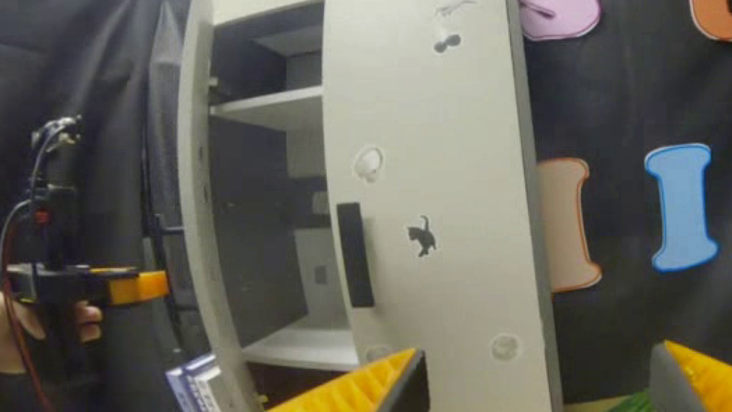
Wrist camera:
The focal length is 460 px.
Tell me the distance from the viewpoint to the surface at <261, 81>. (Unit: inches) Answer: 34 in
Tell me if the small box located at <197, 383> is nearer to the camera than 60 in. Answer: yes
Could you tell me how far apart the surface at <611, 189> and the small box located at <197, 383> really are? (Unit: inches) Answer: 38 in
